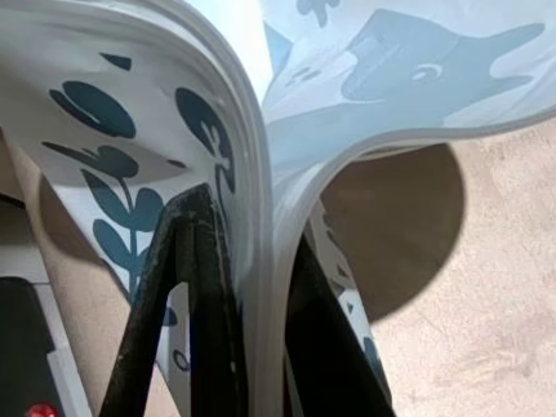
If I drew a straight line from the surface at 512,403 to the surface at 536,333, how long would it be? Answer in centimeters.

2.0cm

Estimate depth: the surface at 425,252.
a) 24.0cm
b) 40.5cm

a

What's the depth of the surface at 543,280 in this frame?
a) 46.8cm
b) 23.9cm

b

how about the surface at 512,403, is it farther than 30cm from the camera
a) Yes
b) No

b

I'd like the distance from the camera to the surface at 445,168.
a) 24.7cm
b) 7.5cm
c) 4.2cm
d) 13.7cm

a

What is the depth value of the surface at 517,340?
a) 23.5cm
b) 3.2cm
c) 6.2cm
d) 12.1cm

a

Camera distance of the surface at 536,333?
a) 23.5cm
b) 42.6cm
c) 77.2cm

a

